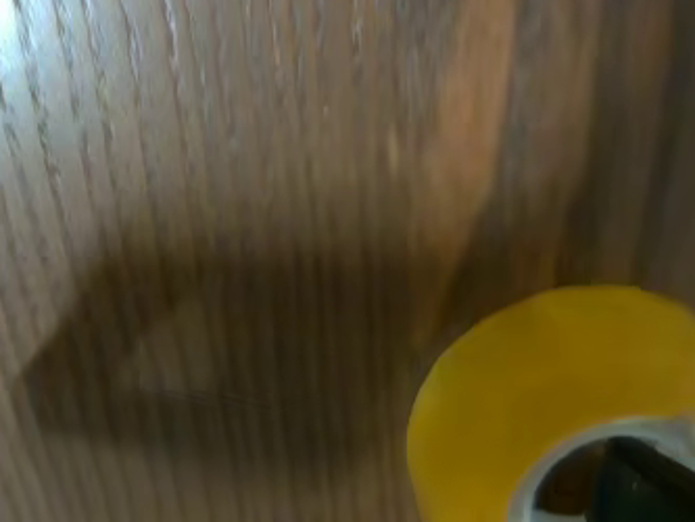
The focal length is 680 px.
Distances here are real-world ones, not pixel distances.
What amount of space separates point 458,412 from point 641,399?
0.024m

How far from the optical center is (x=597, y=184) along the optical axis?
96 mm

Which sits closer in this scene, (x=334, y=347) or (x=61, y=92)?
(x=61, y=92)

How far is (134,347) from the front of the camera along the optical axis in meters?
0.098

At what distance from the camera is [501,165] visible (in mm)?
93

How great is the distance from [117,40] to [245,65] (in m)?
0.016

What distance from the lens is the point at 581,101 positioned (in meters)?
0.091

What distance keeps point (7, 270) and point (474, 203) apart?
0.066 m

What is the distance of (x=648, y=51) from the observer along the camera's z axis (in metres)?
0.089

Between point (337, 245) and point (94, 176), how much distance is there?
1.34 inches

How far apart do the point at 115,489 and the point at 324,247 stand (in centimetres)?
5.4

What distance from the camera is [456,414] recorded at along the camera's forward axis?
100mm

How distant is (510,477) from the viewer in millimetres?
92

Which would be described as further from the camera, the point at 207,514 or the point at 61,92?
the point at 207,514

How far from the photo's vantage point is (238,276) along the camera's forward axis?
0.095 metres

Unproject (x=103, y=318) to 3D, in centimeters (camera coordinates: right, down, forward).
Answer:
(-3.5, 0.8, 9.5)

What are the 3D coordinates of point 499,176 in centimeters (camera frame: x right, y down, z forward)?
(2.0, -1.1, 9.4)

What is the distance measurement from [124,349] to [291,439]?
30mm

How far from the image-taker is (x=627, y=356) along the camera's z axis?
0.093 m

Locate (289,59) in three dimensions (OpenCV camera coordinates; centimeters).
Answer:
(-0.7, -2.5, 8.3)
